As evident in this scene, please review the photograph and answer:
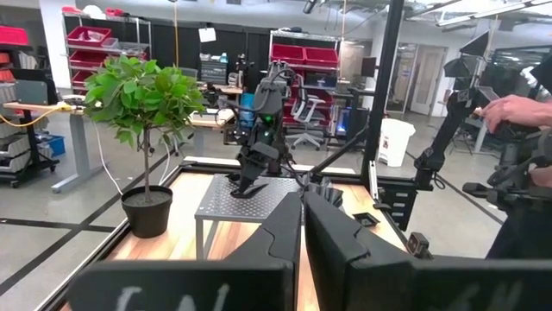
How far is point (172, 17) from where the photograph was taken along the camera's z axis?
4522 millimetres

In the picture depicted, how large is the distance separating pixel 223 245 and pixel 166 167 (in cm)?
270.8

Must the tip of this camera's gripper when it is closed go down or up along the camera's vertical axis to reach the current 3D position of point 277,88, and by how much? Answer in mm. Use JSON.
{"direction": "up", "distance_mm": 168}

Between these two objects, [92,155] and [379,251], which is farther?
[92,155]

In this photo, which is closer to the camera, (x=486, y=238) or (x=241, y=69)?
(x=486, y=238)

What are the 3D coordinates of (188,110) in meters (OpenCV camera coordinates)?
(-0.188, -0.101, 0.583)

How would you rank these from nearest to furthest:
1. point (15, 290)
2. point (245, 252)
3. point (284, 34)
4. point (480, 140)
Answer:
point (245, 252), point (15, 290), point (284, 34), point (480, 140)

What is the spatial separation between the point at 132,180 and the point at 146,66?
263.7 cm

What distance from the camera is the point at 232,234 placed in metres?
0.73

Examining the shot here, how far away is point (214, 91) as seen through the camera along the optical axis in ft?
9.07

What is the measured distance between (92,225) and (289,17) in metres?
4.11

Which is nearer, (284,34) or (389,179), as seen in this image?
(389,179)

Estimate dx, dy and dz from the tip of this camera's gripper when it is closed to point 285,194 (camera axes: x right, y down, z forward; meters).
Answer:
(0.006, 0.069, 0.576)

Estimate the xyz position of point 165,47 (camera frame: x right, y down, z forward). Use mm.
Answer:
(-1868, -1822, 4578)

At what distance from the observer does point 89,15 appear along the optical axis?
389.1 cm

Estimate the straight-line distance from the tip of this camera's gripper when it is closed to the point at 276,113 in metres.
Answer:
0.52

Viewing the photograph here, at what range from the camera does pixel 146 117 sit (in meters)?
0.55

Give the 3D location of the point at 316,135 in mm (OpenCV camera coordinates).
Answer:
(607, -368, 4410)

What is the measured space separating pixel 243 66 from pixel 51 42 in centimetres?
303.6

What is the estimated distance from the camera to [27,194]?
2.44 meters

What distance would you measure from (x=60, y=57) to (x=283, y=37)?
3588 millimetres

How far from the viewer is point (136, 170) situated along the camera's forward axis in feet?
10.07

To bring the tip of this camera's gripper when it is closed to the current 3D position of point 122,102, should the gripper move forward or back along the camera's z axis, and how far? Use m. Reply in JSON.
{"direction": "forward", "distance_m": 0.399}

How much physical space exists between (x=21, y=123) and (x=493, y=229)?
449.3cm

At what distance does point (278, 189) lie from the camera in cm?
70.9

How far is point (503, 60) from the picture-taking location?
454.6 cm

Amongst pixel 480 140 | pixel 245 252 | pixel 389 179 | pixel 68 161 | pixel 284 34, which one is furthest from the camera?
pixel 480 140
